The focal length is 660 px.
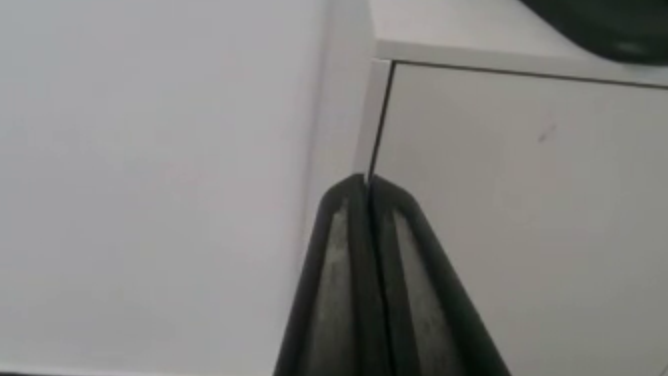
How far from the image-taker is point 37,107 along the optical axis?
566mm

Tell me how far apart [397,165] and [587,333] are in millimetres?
186

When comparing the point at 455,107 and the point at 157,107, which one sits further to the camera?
the point at 157,107

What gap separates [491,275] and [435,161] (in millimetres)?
90

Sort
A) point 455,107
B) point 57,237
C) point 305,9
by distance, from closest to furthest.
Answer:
point 455,107 → point 305,9 → point 57,237

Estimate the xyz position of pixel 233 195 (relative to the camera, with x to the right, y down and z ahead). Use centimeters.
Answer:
(-10.1, 0.7, 63.2)

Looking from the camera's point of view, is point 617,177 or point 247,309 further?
point 247,309

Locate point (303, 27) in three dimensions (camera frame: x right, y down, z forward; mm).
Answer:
(-27, -130, 535)

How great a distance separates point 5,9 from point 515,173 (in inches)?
16.75

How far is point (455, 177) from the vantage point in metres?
0.31

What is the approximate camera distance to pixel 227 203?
63.7 centimetres

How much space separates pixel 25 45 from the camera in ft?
1.75

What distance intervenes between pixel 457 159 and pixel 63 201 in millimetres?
458

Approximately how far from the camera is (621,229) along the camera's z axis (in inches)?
13.62

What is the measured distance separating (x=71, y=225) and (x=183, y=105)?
0.620 ft

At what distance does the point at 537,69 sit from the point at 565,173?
0.06 metres

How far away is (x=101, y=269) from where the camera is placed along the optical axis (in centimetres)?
68.6

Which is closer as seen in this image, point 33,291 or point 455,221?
point 455,221

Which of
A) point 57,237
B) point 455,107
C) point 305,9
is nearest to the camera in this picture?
point 455,107

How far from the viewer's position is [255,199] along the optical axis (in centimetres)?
63.7

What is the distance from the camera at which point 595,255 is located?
35.6cm

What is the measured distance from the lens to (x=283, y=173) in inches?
24.35

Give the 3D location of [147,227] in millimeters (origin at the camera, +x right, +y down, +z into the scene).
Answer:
(-193, 40, 654)
